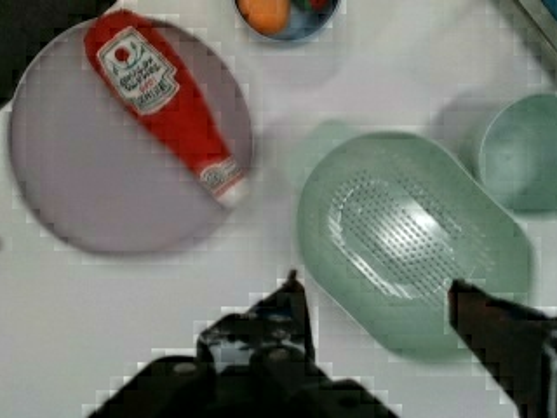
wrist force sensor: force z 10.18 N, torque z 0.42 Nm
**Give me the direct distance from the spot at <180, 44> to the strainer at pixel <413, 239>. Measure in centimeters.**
~29.7 cm

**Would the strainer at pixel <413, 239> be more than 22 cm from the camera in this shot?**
yes

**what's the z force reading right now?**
the z force is reading 10.18 N.

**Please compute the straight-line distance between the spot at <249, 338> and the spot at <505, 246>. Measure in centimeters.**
~45.2 cm

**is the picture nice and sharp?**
not really, it's a bit soft and has blocky compression marks around the edges of things.

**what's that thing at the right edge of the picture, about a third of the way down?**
it looks like a pale green cup, partly cut off by the edge of the picture.

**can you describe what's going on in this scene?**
a robot gripper is over a white surface with some kitchen items on it. there's a red ketchup bottle, possibly a soft toy one, lying on a round greyish-purple plate, and a pale green strainer with a cup next to it. a small bowl with something orange in it is partly visible at the top.

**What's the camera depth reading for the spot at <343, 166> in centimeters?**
~52.4 cm

